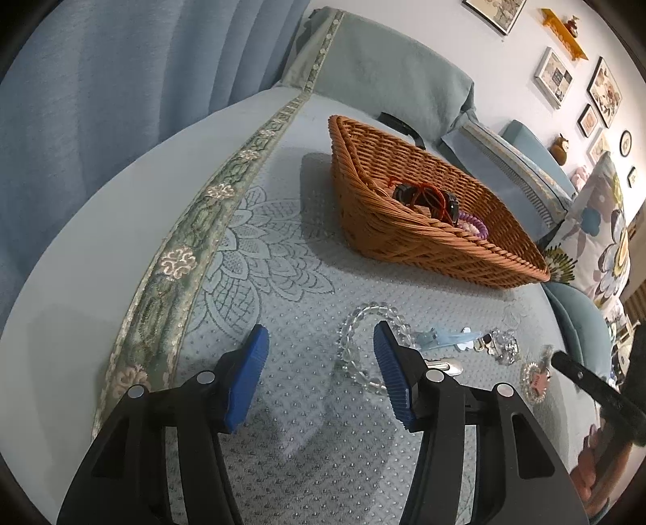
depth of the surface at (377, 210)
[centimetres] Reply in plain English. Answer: About 13.3 cm.
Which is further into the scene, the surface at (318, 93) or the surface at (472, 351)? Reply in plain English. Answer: The surface at (318, 93) is further away.
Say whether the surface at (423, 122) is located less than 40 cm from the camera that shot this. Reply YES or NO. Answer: NO
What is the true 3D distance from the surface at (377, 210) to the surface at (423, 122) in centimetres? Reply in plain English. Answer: Somewhere around 105.8 cm.
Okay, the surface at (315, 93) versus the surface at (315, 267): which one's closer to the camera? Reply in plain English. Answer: It looks like the surface at (315, 267) is nearer.
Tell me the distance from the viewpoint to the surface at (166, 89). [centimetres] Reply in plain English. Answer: Approximately 30.3 cm.
